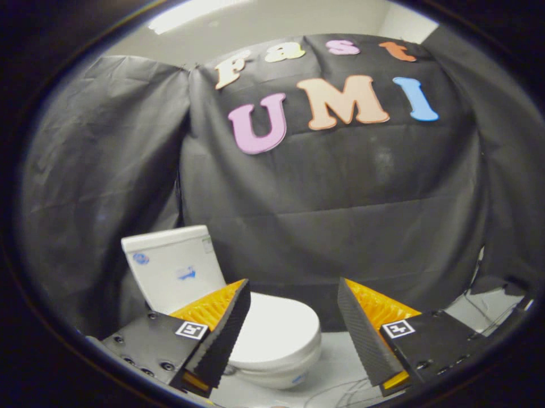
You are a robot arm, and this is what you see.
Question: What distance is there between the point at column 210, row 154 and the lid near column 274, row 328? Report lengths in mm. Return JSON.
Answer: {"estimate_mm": 879}

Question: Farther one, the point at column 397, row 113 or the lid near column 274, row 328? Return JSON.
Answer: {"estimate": "point at column 397, row 113"}

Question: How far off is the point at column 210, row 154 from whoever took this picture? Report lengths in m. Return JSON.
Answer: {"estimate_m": 0.883}

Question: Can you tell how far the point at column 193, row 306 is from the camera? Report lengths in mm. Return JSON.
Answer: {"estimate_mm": 94}

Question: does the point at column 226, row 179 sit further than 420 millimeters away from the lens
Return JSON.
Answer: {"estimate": true}

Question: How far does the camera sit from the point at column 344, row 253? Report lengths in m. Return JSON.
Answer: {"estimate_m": 0.642}

